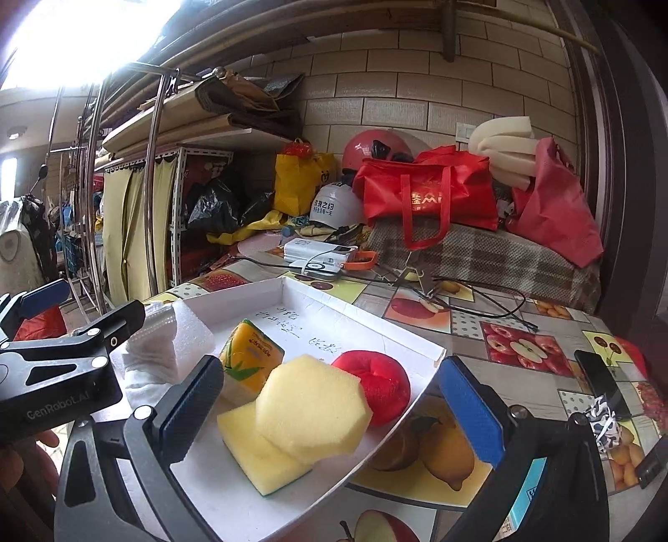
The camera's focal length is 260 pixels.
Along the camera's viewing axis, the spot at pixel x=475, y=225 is 0.603 m out.
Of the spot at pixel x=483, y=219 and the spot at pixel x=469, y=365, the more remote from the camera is the spot at pixel x=483, y=219.
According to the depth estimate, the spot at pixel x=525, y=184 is 0.576 m from the camera.
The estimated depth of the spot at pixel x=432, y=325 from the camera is 0.354 m.
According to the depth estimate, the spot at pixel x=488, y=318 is 0.386 m from the camera.
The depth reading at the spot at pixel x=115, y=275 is 1.196 m.
